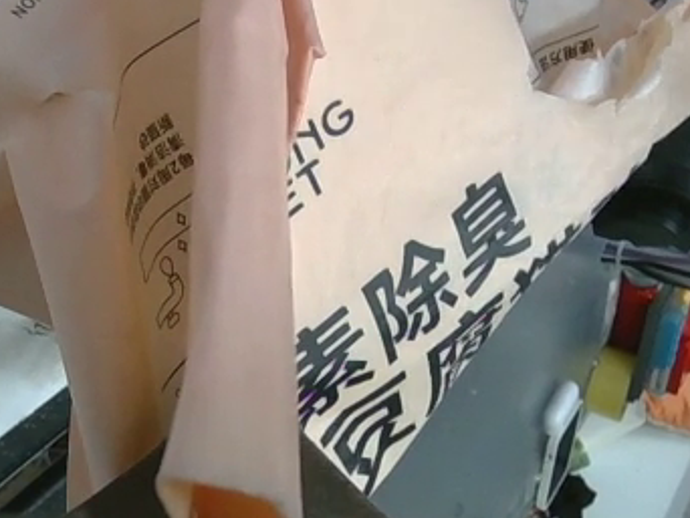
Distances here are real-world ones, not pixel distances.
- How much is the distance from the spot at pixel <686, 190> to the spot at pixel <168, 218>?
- 38.9 cm.
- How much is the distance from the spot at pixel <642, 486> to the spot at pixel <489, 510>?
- 222.7 cm.
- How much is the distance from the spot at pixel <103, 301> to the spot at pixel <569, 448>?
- 92.4 cm.
